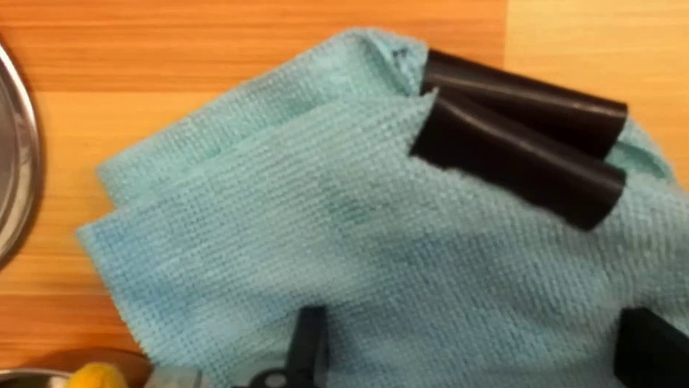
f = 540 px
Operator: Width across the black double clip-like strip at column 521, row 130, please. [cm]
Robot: about 3.0 cm
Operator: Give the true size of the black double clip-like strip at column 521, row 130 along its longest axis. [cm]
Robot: about 5.3 cm
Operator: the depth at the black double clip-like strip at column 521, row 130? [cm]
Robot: about 14.2 cm
